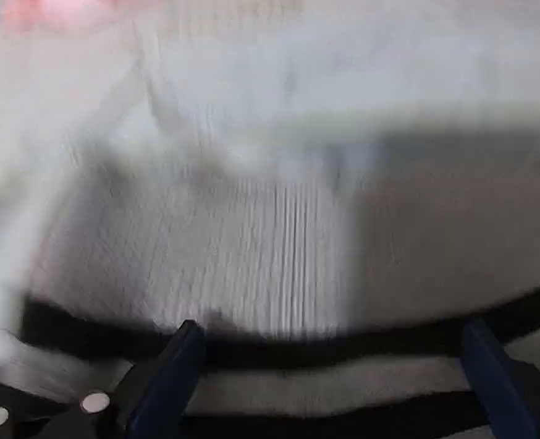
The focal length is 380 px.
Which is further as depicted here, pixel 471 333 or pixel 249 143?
pixel 249 143

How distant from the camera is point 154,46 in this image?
247 mm

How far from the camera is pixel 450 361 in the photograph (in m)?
0.11

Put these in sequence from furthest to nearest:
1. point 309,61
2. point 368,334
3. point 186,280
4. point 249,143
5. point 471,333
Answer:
point 309,61, point 249,143, point 186,280, point 368,334, point 471,333

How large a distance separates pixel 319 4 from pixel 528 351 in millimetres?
255

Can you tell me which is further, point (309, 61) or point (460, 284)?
point (309, 61)

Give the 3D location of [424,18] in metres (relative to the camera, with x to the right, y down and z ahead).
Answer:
(0.102, -0.141, 0.222)

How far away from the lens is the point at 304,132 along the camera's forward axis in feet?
0.59

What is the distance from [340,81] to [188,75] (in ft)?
0.31

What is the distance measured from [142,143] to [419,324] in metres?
0.16

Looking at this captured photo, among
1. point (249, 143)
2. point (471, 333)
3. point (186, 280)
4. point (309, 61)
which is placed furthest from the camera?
point (309, 61)

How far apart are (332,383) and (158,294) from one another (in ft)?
0.24

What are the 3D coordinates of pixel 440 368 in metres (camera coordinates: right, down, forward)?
(0.055, 0.049, 0.109)

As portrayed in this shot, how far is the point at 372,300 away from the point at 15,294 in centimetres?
16.4

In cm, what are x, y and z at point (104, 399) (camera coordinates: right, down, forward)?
(-4.1, 4.2, 7.7)

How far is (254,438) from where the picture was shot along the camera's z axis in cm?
10.5

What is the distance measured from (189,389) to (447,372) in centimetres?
8.2

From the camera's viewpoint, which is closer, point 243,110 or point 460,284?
point 460,284

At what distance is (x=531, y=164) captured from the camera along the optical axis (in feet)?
0.48

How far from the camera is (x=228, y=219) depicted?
0.15 metres

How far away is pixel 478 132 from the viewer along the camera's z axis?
16.6 cm

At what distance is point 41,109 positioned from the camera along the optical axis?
236mm

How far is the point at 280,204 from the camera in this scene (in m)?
0.15
